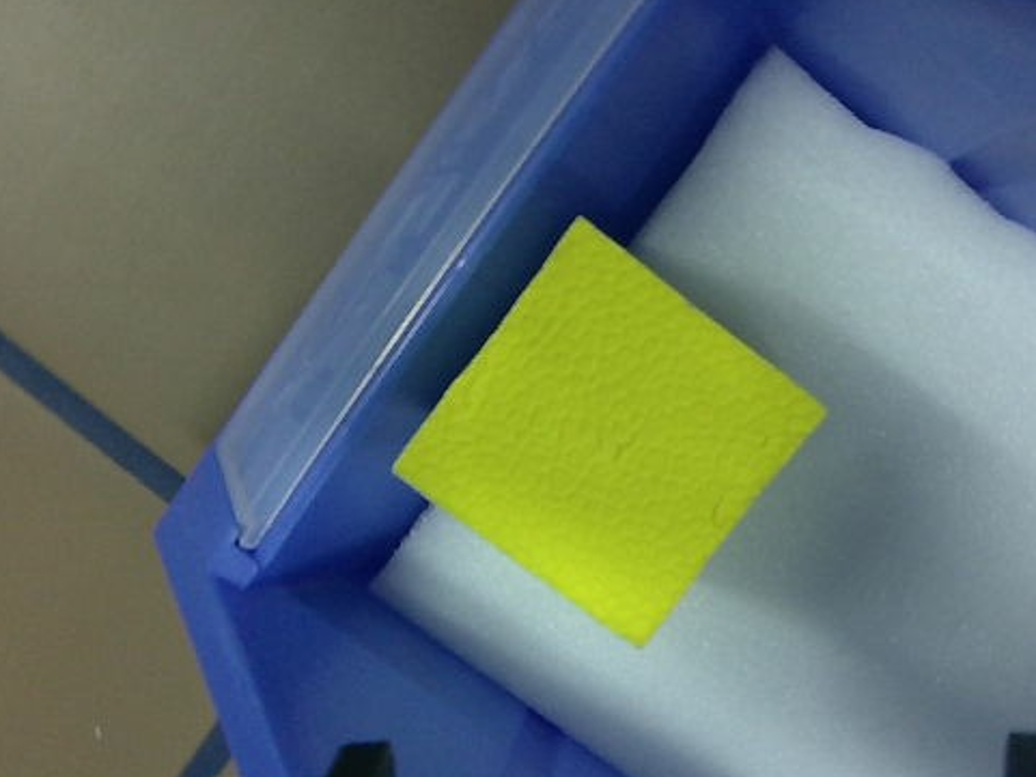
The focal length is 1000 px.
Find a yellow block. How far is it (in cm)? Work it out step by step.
Pixel: (604, 450)
Opposite edges: (517, 562), (703, 314)
Size in the image = √((703 - 517)² + (562 - 314)²) = 310 px
True size ≈ 6.0 cm
Depth = focal length × true size / size in the image = 1000 × 6.0 / 310 = 19.4 cm
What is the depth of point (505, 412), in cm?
19.2
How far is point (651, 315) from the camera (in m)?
0.188
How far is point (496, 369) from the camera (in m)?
0.191
